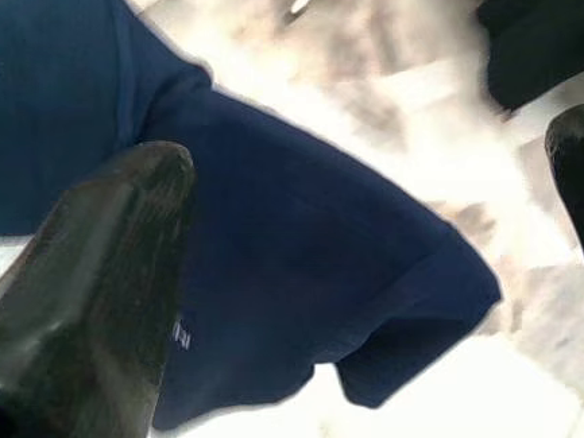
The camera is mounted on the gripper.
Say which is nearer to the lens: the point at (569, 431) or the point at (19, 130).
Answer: point at (19, 130)
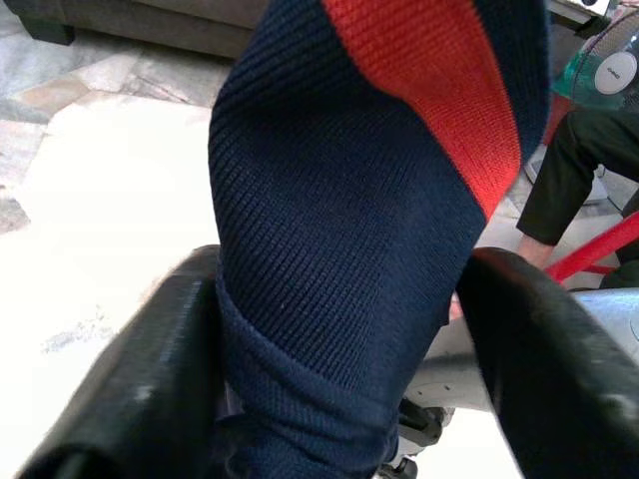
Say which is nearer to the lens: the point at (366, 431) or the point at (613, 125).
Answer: point at (366, 431)
